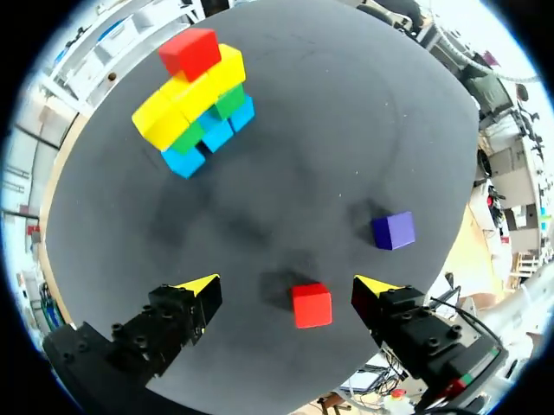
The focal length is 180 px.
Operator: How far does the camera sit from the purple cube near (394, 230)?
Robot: 0.14 meters.
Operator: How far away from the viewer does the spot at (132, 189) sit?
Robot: 0.17 meters.
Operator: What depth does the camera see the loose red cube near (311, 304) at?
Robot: 0.13 meters.
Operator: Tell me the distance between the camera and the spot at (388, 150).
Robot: 0.18 meters.
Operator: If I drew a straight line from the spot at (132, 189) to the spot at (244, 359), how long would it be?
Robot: 0.24 meters.
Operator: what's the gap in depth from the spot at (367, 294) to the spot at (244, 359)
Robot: 0.07 meters.
